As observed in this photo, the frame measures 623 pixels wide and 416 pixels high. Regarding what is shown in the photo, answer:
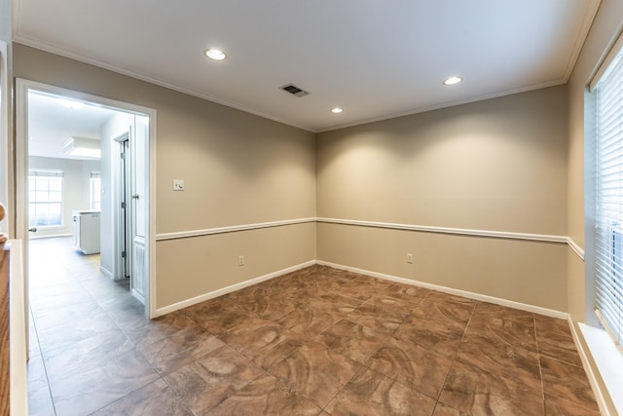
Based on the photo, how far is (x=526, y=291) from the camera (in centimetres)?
287

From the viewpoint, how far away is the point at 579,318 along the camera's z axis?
7.00 ft

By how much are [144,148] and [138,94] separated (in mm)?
550

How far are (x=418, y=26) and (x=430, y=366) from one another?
2412 mm

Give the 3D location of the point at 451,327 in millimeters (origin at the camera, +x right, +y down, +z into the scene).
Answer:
(1310, 1123, 2514)

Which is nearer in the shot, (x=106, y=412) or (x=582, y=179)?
(x=106, y=412)

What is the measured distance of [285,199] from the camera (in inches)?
165

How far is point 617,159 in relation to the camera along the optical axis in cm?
161

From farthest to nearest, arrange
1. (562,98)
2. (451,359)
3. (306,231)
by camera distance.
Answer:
(306,231), (562,98), (451,359)

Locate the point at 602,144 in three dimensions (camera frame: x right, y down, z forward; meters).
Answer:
(2.05, -0.45, 1.89)

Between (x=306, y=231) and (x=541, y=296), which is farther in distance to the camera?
(x=306, y=231)

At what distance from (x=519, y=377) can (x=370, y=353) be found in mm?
1000

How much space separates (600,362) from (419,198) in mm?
2236

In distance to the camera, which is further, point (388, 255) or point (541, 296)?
point (388, 255)

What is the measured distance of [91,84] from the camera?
2.28 m

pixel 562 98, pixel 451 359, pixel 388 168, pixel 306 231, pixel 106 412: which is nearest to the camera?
pixel 106 412

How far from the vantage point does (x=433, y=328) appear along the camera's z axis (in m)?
2.50

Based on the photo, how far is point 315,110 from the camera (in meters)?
3.60

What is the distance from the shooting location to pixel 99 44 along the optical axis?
2.06 m

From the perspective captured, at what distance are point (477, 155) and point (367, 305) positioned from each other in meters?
2.14

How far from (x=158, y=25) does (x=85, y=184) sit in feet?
30.2

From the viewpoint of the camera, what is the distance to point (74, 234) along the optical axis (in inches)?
254

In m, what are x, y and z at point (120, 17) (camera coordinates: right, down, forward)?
(-1.26, -1.25, 1.76)
